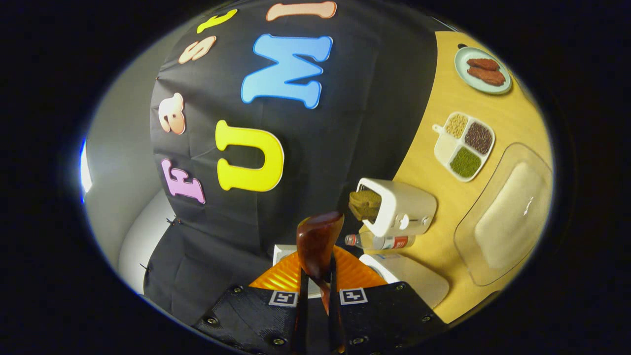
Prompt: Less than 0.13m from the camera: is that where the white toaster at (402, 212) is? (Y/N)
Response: N.

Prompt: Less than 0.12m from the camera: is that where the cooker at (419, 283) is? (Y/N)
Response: N.

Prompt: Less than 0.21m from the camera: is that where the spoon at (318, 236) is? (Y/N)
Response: Y.

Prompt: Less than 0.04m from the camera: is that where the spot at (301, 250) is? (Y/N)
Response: N.

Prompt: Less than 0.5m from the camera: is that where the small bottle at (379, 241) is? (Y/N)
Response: Y.

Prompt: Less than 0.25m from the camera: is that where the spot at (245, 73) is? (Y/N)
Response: N.

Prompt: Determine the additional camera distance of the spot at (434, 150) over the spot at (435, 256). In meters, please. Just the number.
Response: 0.062

